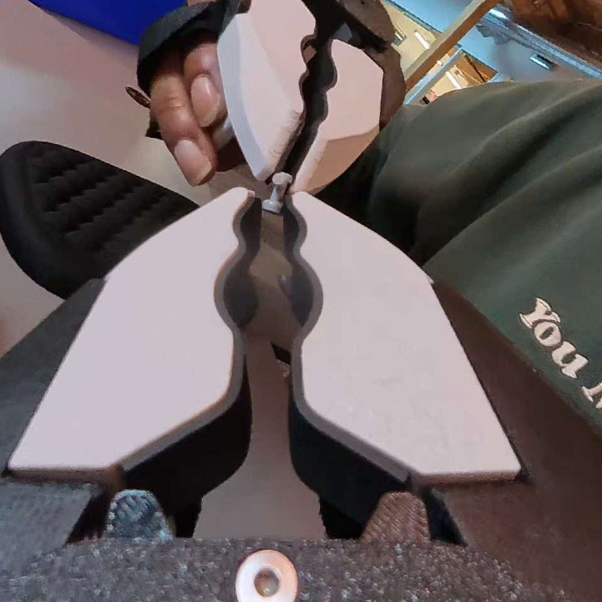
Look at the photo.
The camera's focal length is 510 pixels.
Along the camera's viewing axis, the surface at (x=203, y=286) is 92 mm out.
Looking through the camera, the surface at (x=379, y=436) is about 71 mm away.
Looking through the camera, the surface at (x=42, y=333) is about 82 mm away.
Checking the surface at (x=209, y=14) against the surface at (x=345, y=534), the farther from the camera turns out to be the surface at (x=345, y=534).
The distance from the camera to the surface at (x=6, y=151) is 273 mm.
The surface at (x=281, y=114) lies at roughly 140 mm from the camera.
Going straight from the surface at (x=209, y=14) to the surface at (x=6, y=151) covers 168 mm.
